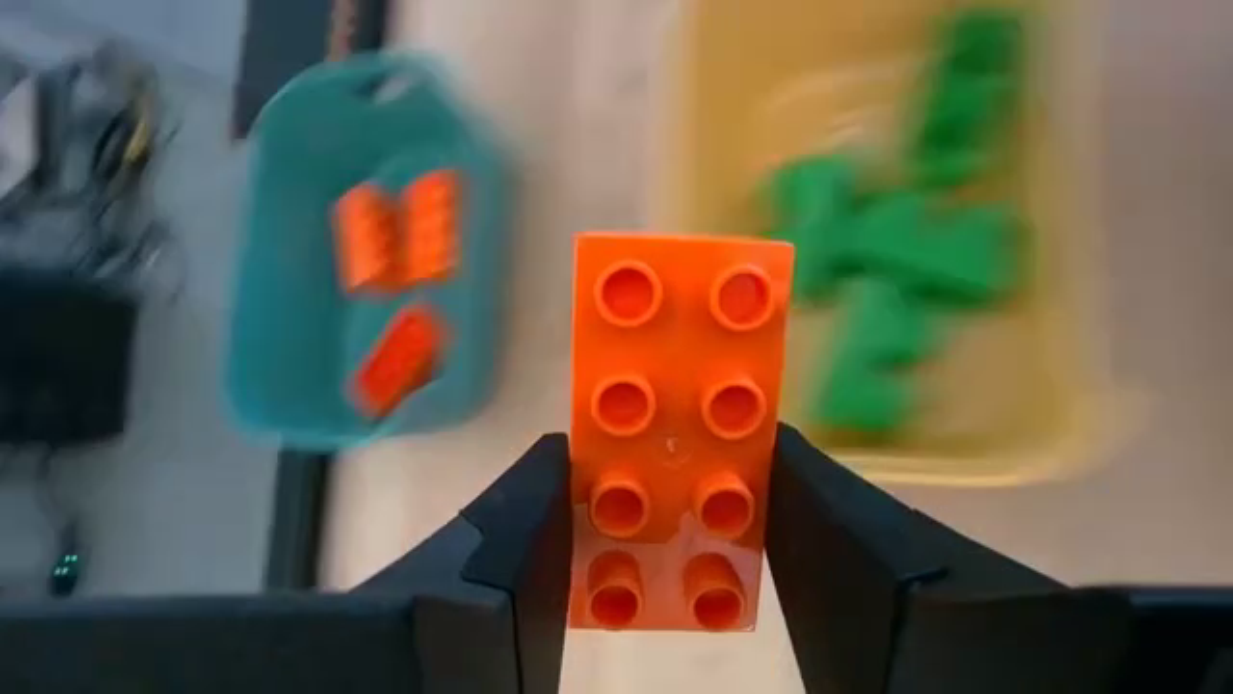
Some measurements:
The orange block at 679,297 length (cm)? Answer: 6.2
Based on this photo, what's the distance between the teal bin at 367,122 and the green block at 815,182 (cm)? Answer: 27.3
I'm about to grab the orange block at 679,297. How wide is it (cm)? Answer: 3.1
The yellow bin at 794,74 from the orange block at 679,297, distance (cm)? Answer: 25.3
